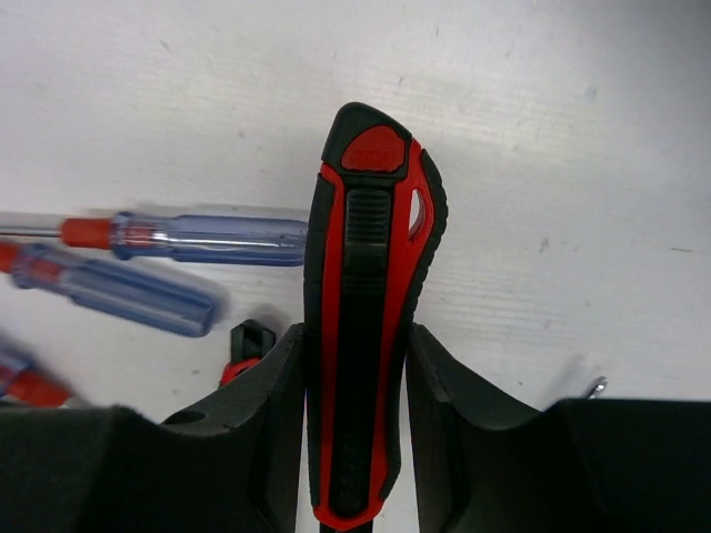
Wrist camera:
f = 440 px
**Depth check: is point (37,104) in front of point (633,352) from the camera's point of view? (yes/no)**
Yes

**What's the camera's distance to point (304,107)? Reply in plain English.**
17.6cm from the camera.

**Give me the range from the camera to point (223,232). Reply in plain English.**
17.8cm or so.

**Find the distance between point (377,396) and point (52,185). Reply in plain English.**
Best guess: 16.1cm.

**Estimate depth: point (52,185). Reply in plain English.**
Point (52,185) sits about 18.2cm away.

**Quick check: how far is point (223,232) from point (304,107)? Reply in plain English.**
Close to 6.1cm.

**How far back from the lens is point (377,396)? Reply in plain English.**
It's roughly 13.5cm from the lens.

